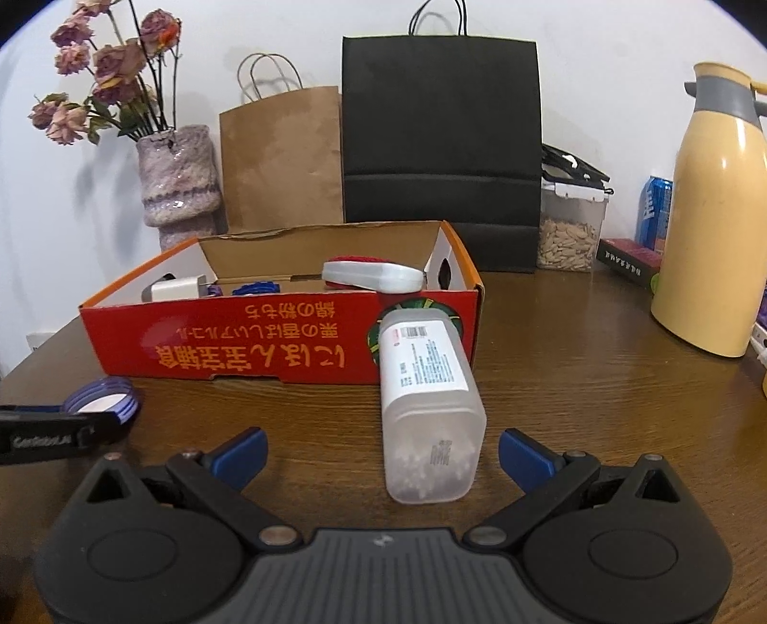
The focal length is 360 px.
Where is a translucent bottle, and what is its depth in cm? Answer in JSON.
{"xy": [432, 412], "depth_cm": 12.8}
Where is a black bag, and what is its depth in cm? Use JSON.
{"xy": [440, 122], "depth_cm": 36.8}
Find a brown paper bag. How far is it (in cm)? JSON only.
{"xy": [281, 144], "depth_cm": 43.1}
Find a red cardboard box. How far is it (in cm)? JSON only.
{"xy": [307, 332], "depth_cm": 22.0}
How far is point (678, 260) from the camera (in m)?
0.267
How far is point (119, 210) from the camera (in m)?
0.546
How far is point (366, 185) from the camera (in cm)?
41.2
